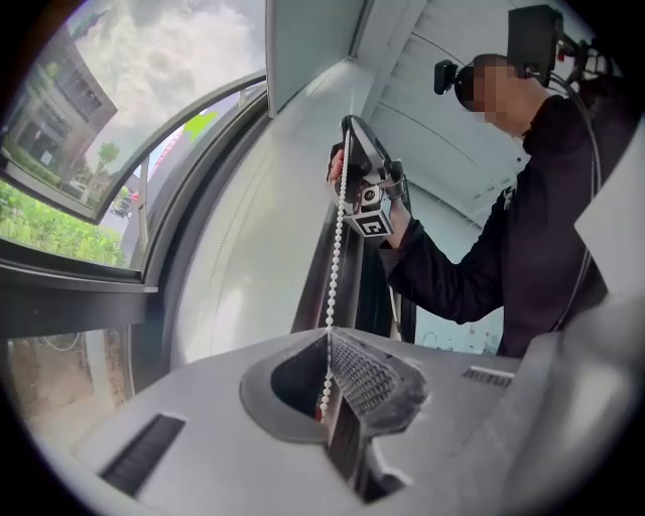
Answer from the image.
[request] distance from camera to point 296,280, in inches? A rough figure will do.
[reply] 11 inches
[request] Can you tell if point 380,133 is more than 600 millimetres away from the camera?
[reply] Yes
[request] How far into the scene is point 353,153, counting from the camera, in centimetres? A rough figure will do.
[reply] 21 centimetres
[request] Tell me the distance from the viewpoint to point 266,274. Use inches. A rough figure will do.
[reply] 11 inches
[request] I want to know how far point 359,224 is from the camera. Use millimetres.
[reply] 244 millimetres
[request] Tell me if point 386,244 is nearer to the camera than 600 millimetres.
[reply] Yes
